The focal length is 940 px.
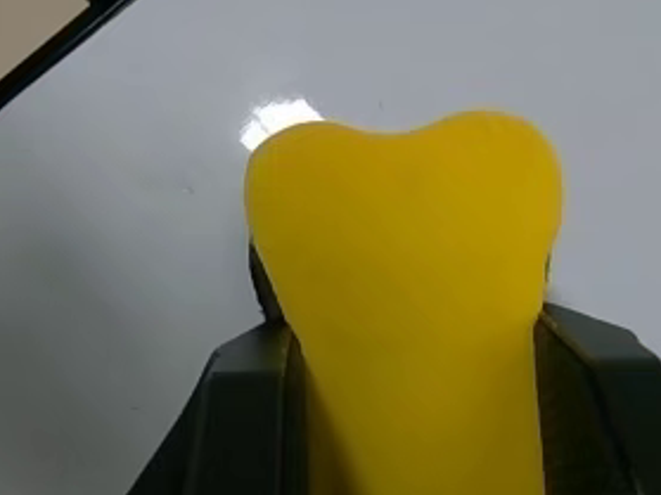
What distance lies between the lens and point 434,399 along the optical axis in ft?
0.310

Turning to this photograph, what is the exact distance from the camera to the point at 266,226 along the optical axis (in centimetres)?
10.1

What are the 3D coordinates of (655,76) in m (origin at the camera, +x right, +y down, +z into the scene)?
(0.051, -0.027, 0.146)

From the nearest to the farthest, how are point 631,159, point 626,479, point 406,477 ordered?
1. point 626,479
2. point 406,477
3. point 631,159

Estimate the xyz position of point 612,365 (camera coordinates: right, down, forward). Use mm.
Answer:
(24, 10, 80)

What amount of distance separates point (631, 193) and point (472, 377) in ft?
0.192

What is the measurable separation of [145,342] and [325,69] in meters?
0.054

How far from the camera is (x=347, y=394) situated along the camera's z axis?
0.095 m

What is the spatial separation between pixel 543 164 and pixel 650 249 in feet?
0.140

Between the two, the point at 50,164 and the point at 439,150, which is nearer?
the point at 439,150

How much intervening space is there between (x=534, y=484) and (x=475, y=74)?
79 mm

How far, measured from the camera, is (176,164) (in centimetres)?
15.5

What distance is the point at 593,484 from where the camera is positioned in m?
0.075

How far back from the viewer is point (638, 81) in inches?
5.77

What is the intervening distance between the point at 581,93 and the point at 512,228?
5.6 centimetres

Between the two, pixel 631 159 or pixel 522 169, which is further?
pixel 631 159

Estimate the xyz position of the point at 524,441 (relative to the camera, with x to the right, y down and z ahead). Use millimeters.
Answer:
(20, 20, 94)

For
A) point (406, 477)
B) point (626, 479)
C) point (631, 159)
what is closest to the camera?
point (626, 479)

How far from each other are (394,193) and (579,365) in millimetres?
30

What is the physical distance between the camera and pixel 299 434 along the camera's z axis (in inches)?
3.34

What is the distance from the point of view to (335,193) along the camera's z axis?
0.102m

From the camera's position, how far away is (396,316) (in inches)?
3.82

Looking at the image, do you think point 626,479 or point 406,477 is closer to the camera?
point 626,479
